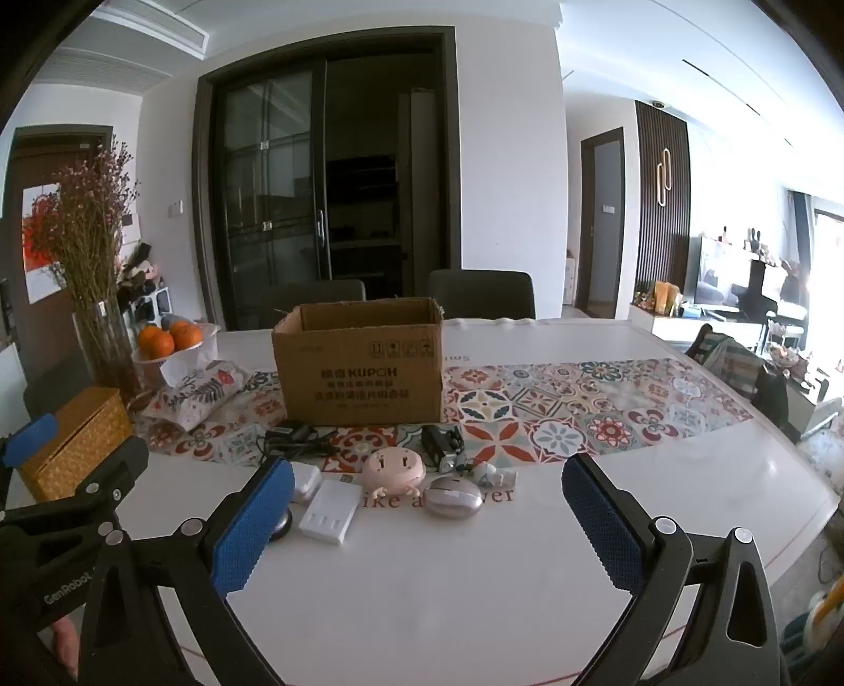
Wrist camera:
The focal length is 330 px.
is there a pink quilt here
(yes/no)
No

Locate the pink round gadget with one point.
(394, 467)

